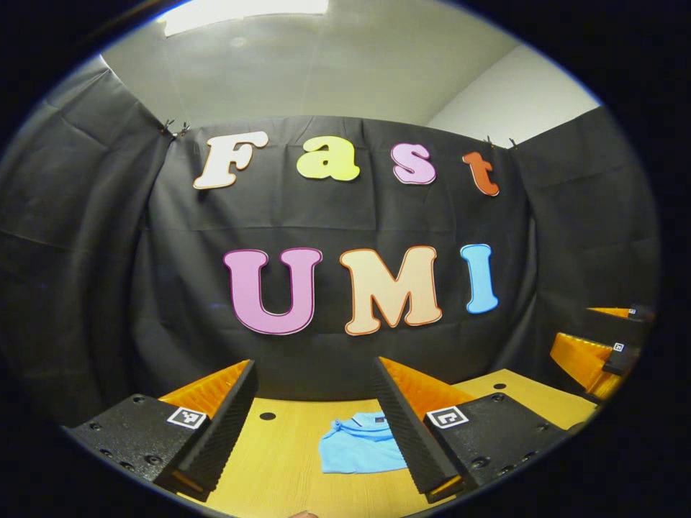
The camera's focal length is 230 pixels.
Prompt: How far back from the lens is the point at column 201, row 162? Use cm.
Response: 70.2 cm

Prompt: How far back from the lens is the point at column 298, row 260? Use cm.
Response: 65.9 cm

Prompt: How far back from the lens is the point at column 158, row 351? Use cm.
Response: 54.2 cm

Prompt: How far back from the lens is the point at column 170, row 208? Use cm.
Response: 63.7 cm

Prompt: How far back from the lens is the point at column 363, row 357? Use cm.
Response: 66.1 cm

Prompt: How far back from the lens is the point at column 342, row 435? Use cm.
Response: 43.3 cm

